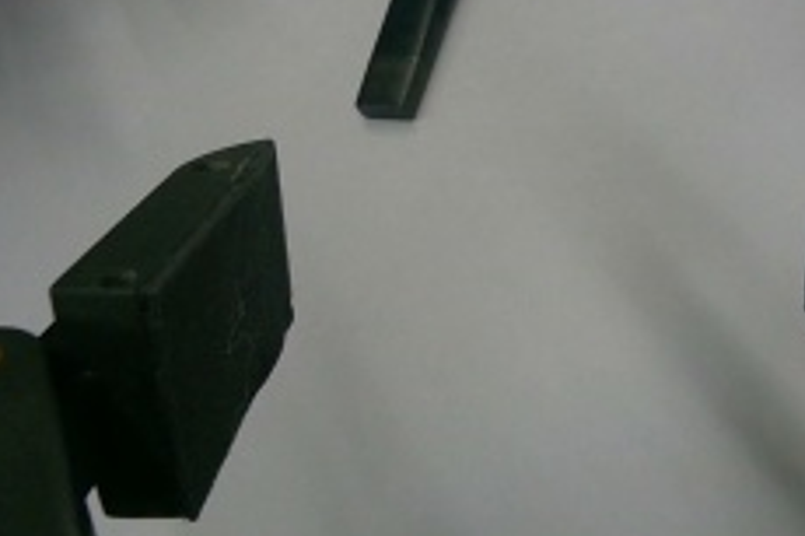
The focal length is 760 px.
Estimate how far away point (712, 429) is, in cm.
14.4
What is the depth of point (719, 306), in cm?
15.5
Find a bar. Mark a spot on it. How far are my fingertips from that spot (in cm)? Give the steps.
Where the fingertips would meet: pixel (556, 247), depth ≈ 11.2 cm
Bar: pixel (414, 22), depth ≈ 21.1 cm
Forward = object depth - fingertip depth = 21.1 - 11.2 = 9.9 cm
Right of the fingertips ≈ -3.1 cm
Down from the fingertips ≈ -5.6 cm
Total distance = √(forward² + right² + down²) = √(9.9² + (-3.1)² + (-5.6)²) = 11.8 cm
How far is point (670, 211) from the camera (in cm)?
16.8
